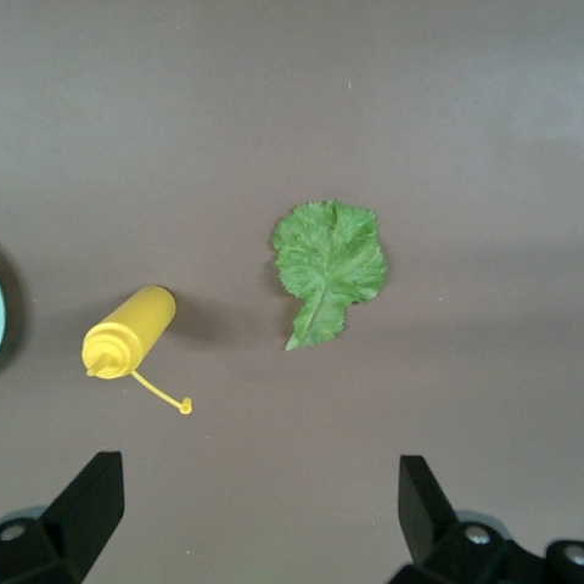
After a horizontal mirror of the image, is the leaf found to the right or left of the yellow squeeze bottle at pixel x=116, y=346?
Left

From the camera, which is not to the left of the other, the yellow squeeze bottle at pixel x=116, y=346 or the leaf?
The leaf

